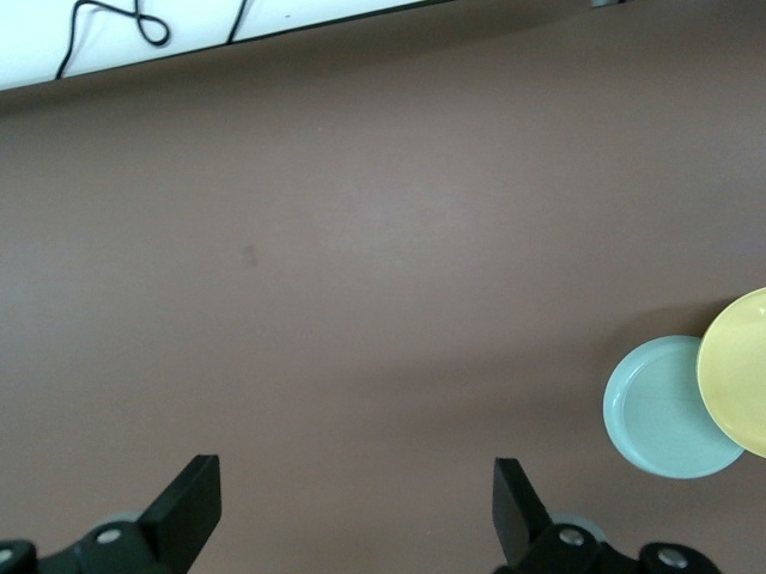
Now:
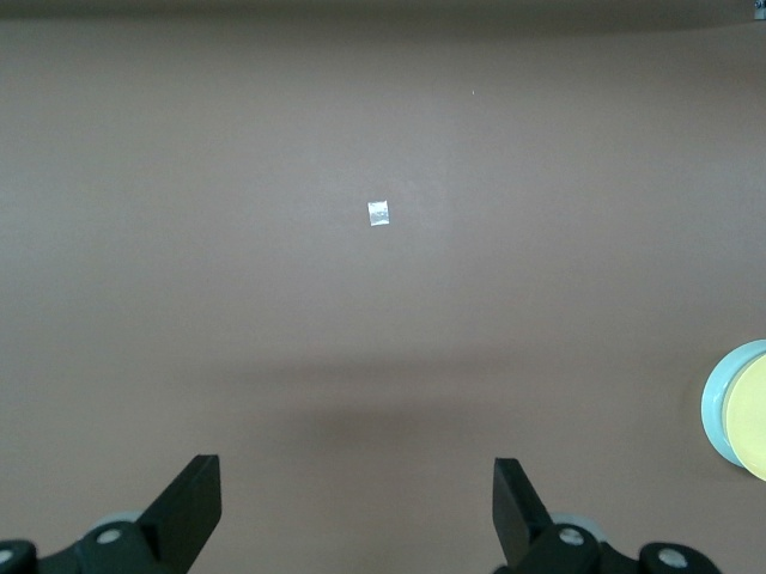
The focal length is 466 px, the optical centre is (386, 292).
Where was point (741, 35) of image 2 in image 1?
[580, 26]
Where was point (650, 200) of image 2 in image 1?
[512, 206]
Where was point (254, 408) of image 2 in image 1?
[162, 450]
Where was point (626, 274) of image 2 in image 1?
[497, 285]
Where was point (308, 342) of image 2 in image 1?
[200, 385]
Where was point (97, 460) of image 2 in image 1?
[37, 509]
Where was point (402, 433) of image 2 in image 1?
[298, 464]
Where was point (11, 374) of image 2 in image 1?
out of view
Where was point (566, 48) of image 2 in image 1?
[403, 70]
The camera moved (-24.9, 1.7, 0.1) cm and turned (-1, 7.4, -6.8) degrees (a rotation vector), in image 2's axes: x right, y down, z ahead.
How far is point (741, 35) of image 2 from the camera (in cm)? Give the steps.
Same point in image 1: (580, 26)
Lens distortion: small
Corrected for the turn = (580, 26) rotated by (1, -7.4, 6.8) degrees = (543, 49)
Disparity in x = 543 - 741 = -198 px
Pixels from centre = 543 - 386 = 157 px
Depth = (focal length * move right - pixels from centre * move ahead) / disparity = (466 * (-24.9) - 157 * 0.1) / (-198) = (-11603.4 - 15.7) / (-198) = -11619.1 / (-198) = 58.7 cm
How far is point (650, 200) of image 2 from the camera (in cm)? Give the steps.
Same point in image 1: (512, 206)
Lens distortion: small
Corrected for the turn = (512, 206) rotated by (1, -7.4, 6.8) degrees = (459, 212)
Disparity in x = 459 - 650 = -191 px
Pixels from centre = 459 - 386 = 73 px
Depth = (focal length * move right - pixels from centre * move ahead) / disparity = (466 * (-24.9) - 73 * 0.1) / (-191) = (-11603.4 - 7.3) / (-191) = -11610.7 / (-191) = 60.8 cm
